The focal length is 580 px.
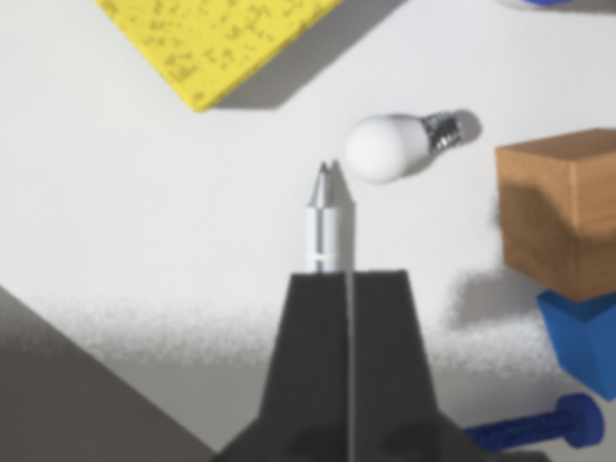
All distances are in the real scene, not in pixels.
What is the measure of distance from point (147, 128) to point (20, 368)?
0.090m

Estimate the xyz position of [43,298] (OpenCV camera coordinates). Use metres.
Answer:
(-0.084, 0.021, 0.201)

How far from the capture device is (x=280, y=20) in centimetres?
16.8

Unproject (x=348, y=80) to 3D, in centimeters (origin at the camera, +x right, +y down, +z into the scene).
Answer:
(1.5, -5.4, 20.5)

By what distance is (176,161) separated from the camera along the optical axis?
0.199m

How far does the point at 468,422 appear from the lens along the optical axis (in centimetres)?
25.2

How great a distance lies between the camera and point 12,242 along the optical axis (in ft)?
0.639

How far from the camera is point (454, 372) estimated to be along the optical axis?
24.5 centimetres

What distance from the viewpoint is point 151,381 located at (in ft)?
0.707

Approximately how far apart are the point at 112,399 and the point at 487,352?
147 millimetres

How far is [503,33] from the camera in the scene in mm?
214

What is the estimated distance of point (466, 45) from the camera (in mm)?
212
